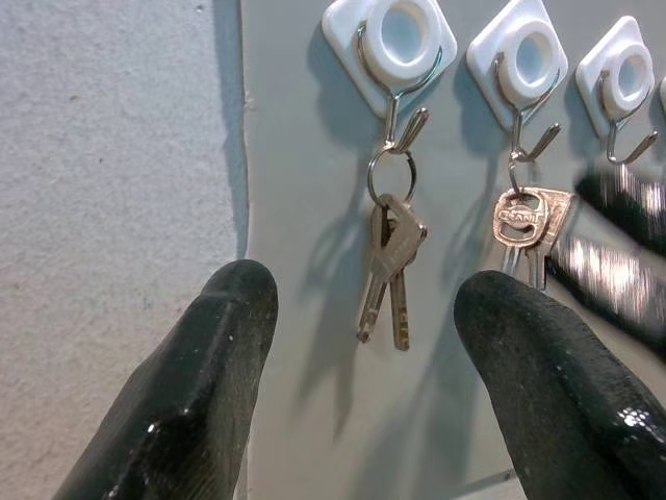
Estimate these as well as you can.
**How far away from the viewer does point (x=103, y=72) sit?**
4.8 in

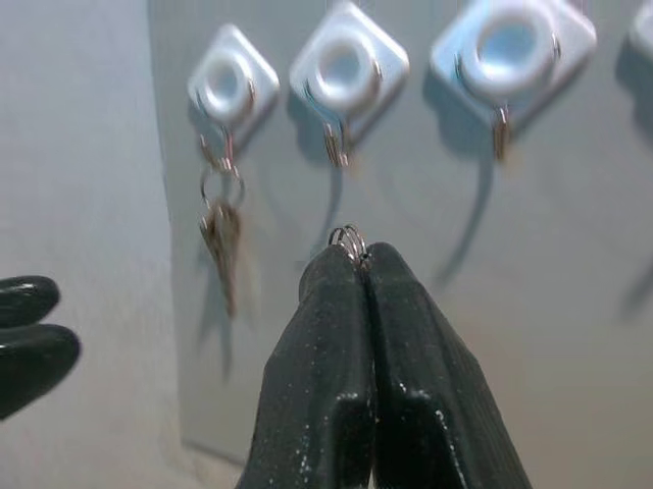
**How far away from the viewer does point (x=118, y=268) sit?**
11.6 in

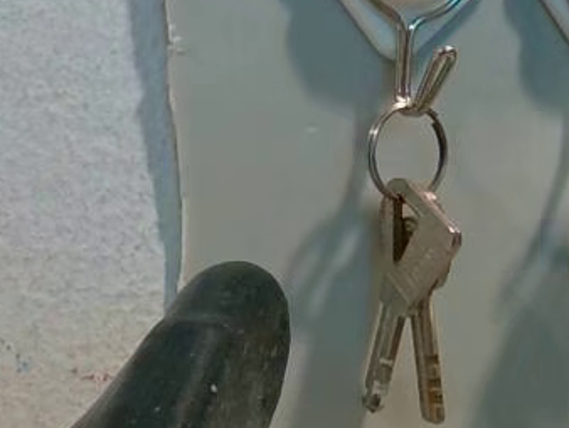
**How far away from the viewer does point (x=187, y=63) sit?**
5.8 in

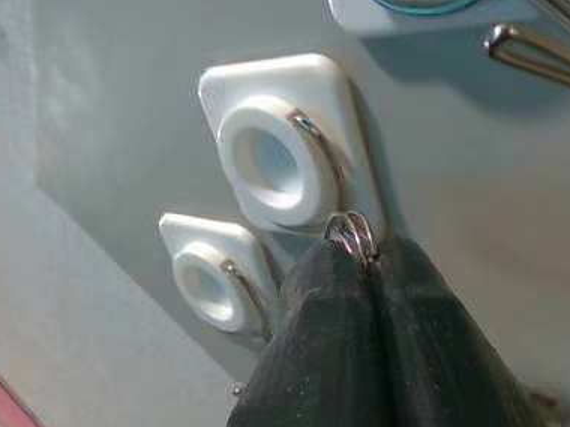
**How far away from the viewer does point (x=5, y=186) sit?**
11.1 in

